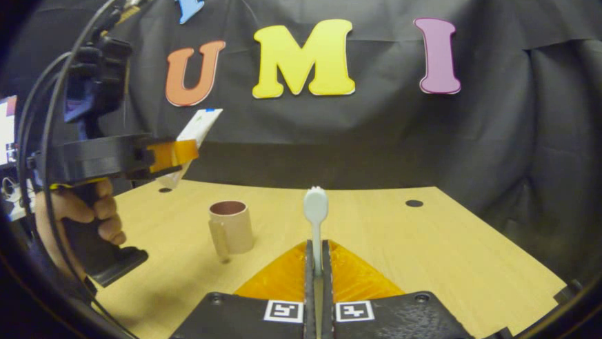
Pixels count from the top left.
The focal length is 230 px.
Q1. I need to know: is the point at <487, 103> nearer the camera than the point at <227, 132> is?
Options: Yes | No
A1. Yes

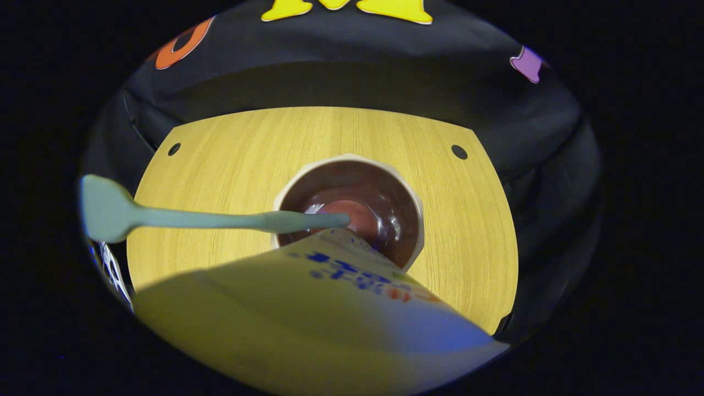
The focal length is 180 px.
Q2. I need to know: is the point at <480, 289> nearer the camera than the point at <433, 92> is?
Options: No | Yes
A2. Yes

